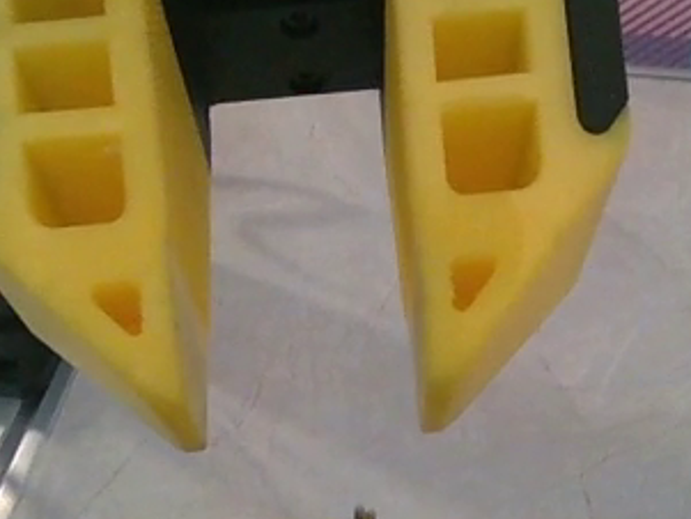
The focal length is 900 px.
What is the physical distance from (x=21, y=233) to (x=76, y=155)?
0.034ft

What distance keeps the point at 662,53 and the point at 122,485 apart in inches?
21.17

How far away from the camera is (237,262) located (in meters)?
0.471

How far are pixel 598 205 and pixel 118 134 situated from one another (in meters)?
0.054

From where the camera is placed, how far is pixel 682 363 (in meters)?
0.428

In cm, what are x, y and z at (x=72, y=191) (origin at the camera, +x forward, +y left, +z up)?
(10.2, 3.1, 0.8)

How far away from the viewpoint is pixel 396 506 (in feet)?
1.206

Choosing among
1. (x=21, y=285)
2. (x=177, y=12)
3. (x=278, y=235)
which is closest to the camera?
(x=21, y=285)

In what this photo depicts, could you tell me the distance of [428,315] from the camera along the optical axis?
96 millimetres

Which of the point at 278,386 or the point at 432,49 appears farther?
the point at 278,386

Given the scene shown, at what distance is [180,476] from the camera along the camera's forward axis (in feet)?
1.229

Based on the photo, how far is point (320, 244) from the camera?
0.482 m

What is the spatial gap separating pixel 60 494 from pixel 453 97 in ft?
1.041

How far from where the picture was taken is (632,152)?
0.554m

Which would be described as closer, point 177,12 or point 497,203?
point 497,203

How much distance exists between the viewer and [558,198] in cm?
9.7

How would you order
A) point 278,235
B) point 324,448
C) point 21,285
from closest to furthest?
point 21,285, point 324,448, point 278,235

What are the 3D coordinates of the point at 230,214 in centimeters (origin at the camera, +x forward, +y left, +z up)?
(49.8, 6.3, 2.5)

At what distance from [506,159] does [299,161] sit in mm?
436

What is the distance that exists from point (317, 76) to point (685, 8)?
0.601 metres

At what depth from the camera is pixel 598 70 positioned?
3.94 inches

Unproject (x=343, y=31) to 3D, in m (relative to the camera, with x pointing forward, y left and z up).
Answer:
(0.149, 0.000, 0.038)
